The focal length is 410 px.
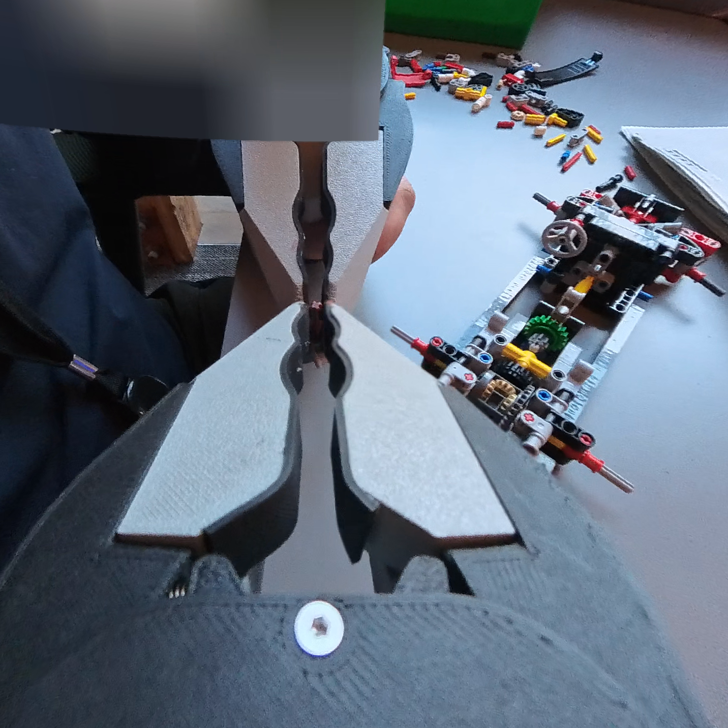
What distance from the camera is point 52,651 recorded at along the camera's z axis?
48 millimetres

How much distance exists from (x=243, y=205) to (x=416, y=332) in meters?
0.14

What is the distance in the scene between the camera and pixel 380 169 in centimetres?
17.3

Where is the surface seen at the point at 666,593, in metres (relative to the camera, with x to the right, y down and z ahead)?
(0.127, 0.097, 0.197)

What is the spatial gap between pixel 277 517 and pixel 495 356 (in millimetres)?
186

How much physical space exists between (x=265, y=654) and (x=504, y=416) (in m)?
0.18

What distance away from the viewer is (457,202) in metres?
0.34

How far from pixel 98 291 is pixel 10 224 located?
0.06 meters

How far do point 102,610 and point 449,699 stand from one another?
0.145ft

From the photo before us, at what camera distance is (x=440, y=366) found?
0.23 m

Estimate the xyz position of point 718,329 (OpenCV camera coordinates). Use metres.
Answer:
(0.217, -0.024, 0.283)

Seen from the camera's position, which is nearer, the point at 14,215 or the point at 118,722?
the point at 118,722

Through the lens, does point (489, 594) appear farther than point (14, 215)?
No

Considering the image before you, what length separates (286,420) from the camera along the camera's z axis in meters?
0.09

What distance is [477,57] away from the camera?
48.8 cm

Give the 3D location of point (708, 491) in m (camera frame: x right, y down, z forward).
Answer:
(0.165, 0.060, 0.224)

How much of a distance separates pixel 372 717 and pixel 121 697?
1.06 inches

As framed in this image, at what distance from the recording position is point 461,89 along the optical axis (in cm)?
42.4

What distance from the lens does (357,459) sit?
0.08 m

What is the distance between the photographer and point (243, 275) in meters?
0.28
